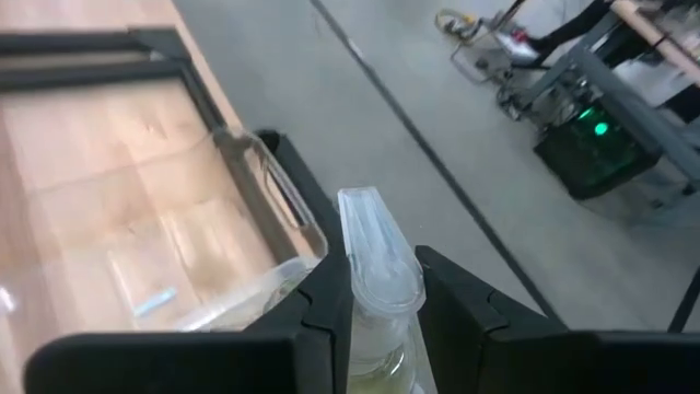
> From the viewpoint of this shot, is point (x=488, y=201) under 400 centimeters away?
Yes
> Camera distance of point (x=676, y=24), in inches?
82 inches
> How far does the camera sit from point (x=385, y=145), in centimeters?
197 centimeters
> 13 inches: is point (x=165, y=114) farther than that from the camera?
Yes
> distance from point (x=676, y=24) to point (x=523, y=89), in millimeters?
958 millimeters
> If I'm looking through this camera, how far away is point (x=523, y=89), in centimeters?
289 centimeters
